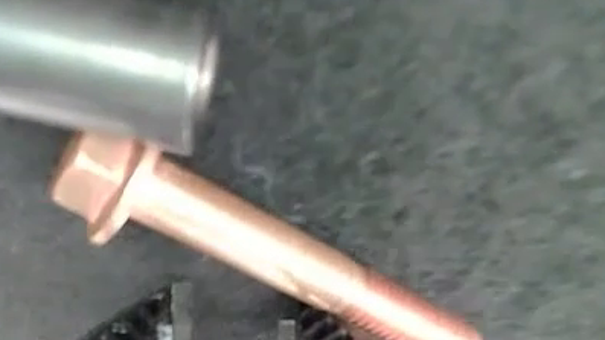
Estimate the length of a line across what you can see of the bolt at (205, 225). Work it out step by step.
Physical span ≈ 7.6 cm
Endpoints: (57, 171), (453, 315)
Span in the image = √((453 − 57)² + (315 − 171)²) = 421 px
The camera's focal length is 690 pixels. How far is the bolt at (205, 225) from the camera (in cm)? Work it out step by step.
Depth = focal length × physical span / span in the image = 690 × 7.6 / 421 = 12.5 cm
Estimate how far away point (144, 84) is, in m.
0.10
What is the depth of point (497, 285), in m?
0.12
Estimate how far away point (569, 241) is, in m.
0.11
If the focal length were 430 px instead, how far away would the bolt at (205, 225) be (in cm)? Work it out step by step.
Depth = focal length × physical span / span in the image = 430 × 7.6 / 421 = 7.8 cm
